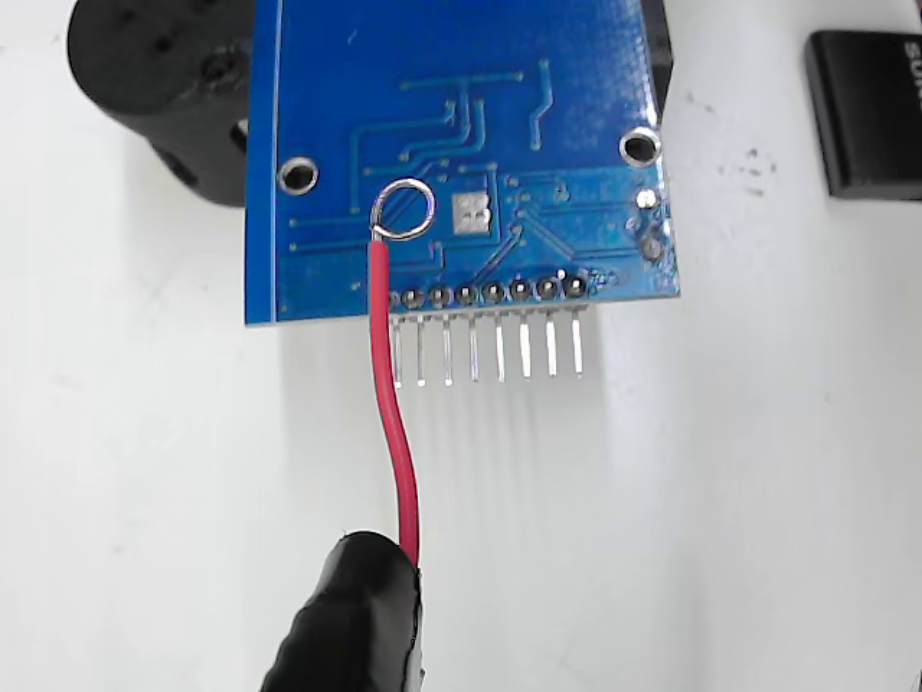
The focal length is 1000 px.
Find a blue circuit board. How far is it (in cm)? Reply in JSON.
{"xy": [434, 130], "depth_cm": 20.1}
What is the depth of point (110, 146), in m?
0.297
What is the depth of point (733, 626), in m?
0.253
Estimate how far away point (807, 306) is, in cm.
26.7
